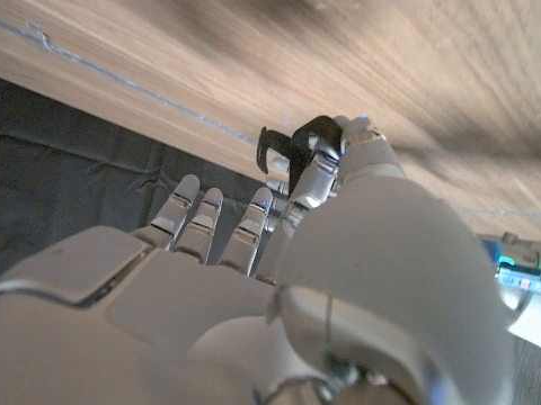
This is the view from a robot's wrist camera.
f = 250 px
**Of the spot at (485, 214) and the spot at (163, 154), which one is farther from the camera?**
the spot at (163, 154)

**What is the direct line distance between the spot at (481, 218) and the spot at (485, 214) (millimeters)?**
about 41 mm

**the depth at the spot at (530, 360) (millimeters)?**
about 1219 mm

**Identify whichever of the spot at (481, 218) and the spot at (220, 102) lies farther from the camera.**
the spot at (481, 218)

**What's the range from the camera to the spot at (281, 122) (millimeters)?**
about 299 mm

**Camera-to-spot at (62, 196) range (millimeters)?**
about 479 mm

